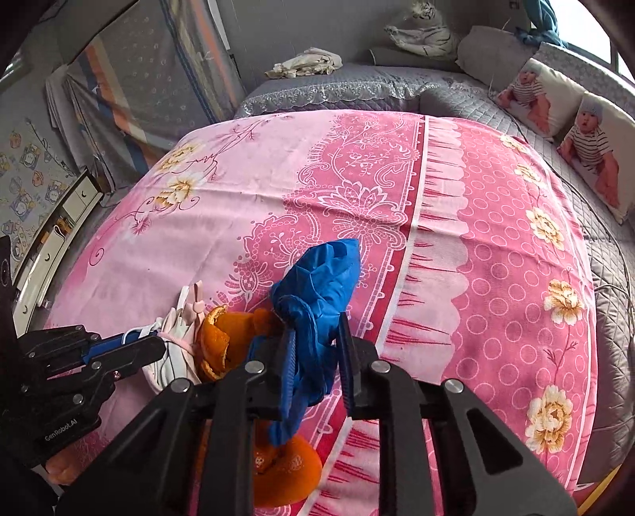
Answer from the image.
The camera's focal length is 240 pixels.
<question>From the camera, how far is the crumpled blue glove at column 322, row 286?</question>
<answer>Around 0.121 m.</answer>
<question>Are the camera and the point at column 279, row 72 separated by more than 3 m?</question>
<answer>nope</answer>
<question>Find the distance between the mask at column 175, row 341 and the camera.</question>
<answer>The depth is 0.127 m.</answer>
